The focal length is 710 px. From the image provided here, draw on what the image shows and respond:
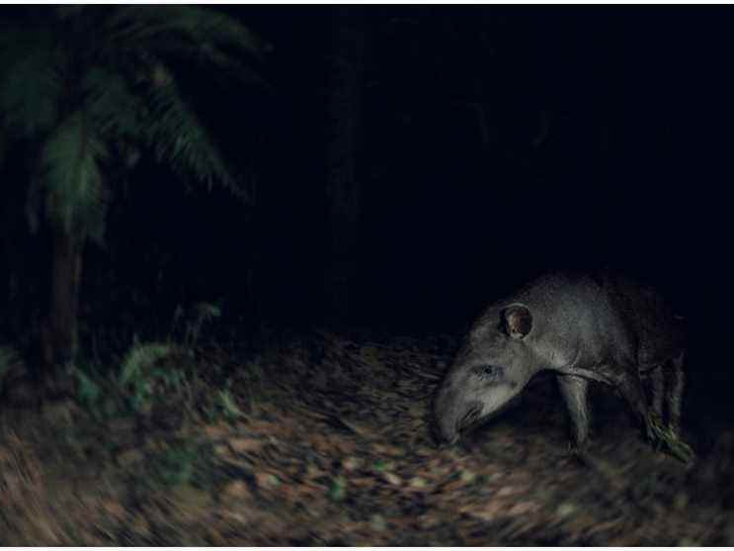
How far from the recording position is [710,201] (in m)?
7.02

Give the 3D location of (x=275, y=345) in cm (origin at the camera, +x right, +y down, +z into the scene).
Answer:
(-88, 68, 692)

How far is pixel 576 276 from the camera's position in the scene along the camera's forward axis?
5404 millimetres

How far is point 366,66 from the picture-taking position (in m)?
7.75

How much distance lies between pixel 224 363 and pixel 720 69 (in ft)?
17.3

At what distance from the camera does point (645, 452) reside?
16.4 ft

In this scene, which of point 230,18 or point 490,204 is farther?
point 490,204

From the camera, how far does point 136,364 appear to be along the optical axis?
15.7 feet

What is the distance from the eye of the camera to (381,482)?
16.0 feet

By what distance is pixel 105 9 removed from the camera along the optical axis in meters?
4.02

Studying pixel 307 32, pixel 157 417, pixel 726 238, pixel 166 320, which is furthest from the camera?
pixel 307 32

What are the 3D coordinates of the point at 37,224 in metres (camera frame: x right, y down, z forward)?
(-1.83, -0.29, 4.05)

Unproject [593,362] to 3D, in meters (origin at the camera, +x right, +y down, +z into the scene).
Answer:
(1.66, 0.64, 5.15)

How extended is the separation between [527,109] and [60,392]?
20.3 ft

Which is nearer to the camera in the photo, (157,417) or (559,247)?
(157,417)

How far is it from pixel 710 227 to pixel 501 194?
677 centimetres

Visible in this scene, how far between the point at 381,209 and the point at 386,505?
9.34 meters

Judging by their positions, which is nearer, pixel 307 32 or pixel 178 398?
pixel 178 398

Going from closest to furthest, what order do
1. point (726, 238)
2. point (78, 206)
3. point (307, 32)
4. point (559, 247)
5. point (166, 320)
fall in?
point (78, 206) → point (166, 320) → point (726, 238) → point (307, 32) → point (559, 247)

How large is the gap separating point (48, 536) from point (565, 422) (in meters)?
3.92

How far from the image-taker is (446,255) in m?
13.6

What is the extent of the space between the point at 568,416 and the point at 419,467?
3.95 ft

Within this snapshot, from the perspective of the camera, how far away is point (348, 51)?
758cm
